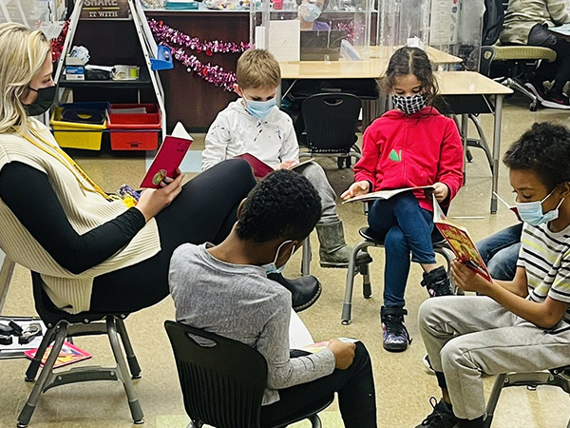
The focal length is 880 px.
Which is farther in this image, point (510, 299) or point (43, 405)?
point (43, 405)

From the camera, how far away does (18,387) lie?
2905 mm

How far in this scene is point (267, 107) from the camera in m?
3.50

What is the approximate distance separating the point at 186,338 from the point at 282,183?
40 centimetres

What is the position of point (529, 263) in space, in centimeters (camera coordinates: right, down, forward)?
(66, 13, 237)

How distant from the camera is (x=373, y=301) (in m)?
3.65

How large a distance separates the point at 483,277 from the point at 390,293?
984 mm

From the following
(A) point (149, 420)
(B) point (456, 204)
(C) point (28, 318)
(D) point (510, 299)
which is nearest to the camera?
(D) point (510, 299)

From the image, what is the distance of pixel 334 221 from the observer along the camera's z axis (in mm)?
3546

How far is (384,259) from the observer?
4.11 metres

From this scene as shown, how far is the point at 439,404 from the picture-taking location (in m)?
2.50

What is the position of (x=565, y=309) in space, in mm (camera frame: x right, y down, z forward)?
(711, 242, 2239)

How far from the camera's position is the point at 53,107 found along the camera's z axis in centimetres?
582

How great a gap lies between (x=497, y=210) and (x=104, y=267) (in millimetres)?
2919

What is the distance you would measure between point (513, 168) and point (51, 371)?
59.0 inches

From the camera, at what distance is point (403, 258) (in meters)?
3.22

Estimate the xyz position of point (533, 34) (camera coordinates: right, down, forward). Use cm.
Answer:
(211, -152, 751)

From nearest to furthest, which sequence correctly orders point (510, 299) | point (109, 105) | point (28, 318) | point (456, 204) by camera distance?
point (510, 299) → point (28, 318) → point (456, 204) → point (109, 105)

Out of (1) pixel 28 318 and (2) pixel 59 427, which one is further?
(1) pixel 28 318

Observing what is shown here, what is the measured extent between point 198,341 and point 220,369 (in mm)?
78

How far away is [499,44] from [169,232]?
5629 mm

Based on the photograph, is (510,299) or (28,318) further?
(28,318)

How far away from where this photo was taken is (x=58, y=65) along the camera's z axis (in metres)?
5.25
